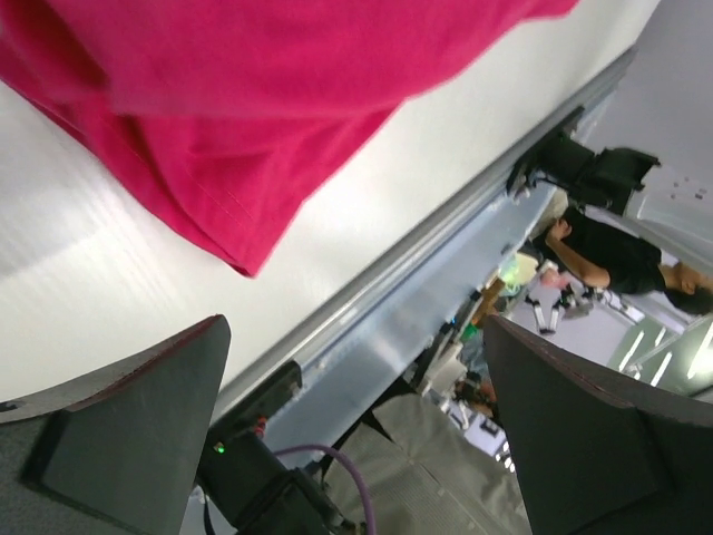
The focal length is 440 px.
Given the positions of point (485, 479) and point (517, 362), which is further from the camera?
point (485, 479)

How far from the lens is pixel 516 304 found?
3.19 metres

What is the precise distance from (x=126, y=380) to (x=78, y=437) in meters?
0.02

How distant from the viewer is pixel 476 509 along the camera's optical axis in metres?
0.97

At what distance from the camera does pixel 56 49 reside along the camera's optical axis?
10.8 cm

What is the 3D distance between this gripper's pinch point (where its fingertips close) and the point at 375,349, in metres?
0.53

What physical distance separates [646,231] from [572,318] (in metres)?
2.60

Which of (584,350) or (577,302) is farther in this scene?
(584,350)

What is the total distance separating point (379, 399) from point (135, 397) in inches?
43.26

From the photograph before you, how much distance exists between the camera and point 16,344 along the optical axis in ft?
0.57

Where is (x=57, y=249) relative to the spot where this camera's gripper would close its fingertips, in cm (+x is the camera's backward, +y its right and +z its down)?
(-1.3, -11.2, -2.7)

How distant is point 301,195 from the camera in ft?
0.80

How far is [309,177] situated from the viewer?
23.8 centimetres

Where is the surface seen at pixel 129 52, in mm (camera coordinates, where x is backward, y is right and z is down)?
(-114, -61, -58)

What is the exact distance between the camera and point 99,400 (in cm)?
7.8

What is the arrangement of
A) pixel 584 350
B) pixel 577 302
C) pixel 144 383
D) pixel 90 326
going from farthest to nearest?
pixel 584 350, pixel 577 302, pixel 90 326, pixel 144 383

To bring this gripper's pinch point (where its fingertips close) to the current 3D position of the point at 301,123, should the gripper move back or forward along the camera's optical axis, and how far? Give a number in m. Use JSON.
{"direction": "forward", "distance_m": 0.049}

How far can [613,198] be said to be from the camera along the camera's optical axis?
1.982 feet

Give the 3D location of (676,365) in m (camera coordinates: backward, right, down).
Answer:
(-3.790, 2.777, 0.794)

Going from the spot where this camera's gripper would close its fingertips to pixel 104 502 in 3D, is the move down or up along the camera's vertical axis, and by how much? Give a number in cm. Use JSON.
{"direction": "down", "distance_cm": 2.4}

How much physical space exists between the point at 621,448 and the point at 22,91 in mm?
165

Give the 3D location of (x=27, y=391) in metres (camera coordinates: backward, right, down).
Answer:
(-0.194, -0.150, 0.053)

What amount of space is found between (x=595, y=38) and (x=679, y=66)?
345 mm

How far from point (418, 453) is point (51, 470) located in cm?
108.1

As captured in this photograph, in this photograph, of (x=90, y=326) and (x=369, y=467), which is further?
(x=369, y=467)

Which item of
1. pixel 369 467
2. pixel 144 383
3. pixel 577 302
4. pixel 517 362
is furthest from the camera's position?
pixel 577 302

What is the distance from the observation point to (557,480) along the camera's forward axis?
95 millimetres
